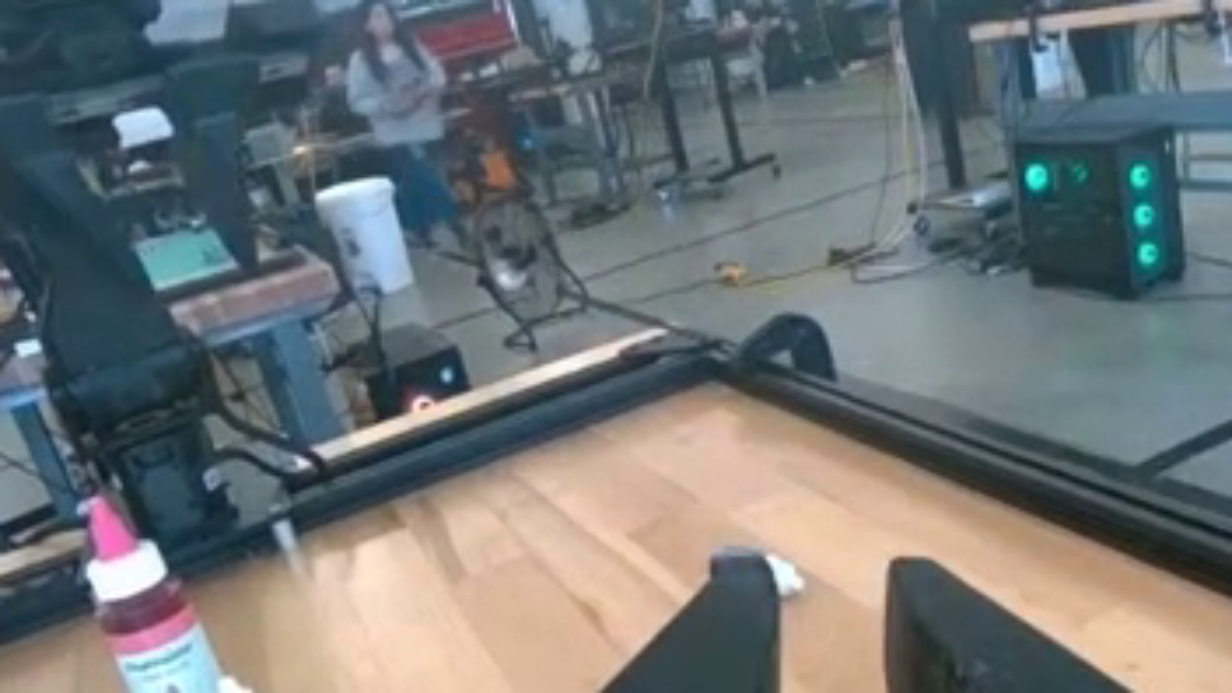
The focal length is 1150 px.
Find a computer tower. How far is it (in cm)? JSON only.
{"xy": [1100, 194], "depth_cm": 334.7}
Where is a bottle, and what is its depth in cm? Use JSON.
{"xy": [159, 642], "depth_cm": 46.9}
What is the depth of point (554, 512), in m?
0.660
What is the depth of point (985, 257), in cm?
404.3
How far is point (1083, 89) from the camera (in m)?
3.654
